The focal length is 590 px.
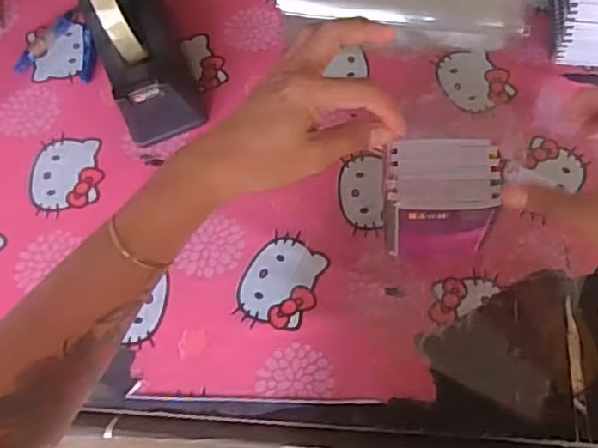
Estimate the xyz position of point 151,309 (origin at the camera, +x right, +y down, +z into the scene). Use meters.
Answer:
(-0.131, 0.074, 0.601)

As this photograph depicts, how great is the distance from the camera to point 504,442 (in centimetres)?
52.2

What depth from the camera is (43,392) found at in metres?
0.37

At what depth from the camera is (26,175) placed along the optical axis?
67.1cm

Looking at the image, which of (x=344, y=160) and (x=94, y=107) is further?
(x=94, y=107)

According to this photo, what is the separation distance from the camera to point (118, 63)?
0.61 meters

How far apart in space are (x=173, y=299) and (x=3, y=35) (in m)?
0.39

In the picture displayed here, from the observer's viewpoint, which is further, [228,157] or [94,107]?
[94,107]

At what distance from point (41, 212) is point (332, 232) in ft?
0.97

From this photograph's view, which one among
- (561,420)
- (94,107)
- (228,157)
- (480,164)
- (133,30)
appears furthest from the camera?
(94,107)

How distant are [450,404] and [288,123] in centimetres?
30.5

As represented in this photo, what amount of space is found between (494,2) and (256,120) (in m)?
0.44

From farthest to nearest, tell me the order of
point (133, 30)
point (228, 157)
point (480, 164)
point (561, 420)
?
1. point (133, 30)
2. point (561, 420)
3. point (480, 164)
4. point (228, 157)

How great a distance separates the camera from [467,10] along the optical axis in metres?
0.67

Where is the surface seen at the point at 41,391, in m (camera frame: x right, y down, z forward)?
(-0.137, 0.088, 0.373)

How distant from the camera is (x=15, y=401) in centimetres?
36.5

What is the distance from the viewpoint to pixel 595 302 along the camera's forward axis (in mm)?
536

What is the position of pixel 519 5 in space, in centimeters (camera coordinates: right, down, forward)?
(26.1, -25.9, 64.6)

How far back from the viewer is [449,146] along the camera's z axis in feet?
1.51

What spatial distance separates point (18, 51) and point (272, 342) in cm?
45.5

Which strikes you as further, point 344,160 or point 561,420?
point 344,160

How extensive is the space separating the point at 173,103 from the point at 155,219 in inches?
9.94

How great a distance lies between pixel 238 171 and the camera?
14.67 inches
